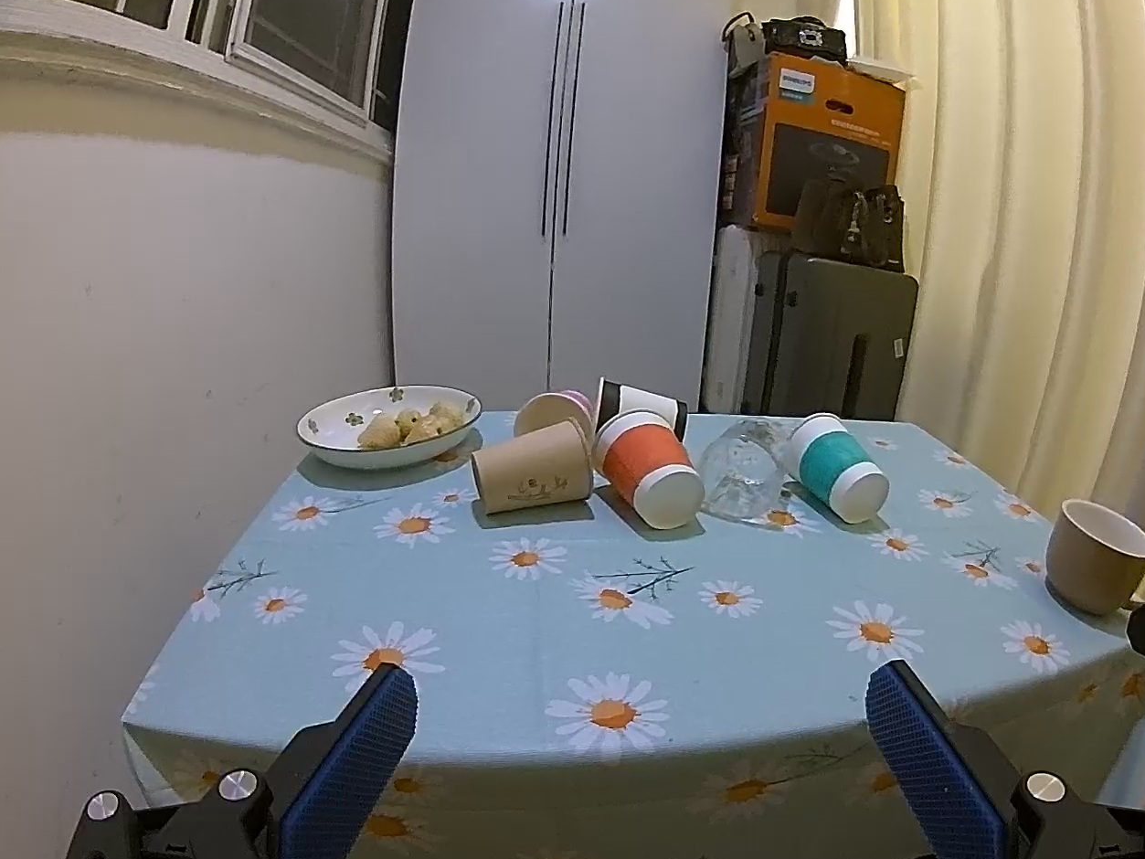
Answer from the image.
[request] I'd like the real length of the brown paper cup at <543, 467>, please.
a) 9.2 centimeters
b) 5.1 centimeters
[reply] a
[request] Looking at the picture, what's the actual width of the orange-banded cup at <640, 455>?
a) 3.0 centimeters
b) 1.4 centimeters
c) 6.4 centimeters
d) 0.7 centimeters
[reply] c
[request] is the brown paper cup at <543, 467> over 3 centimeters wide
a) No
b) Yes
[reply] b
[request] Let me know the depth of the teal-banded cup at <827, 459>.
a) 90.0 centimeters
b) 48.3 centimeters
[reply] b
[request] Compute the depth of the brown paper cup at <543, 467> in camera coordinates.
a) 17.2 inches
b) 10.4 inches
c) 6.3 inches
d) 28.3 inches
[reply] a
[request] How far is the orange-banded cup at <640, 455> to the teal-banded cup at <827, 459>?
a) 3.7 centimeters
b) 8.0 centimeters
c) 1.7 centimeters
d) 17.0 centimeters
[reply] d
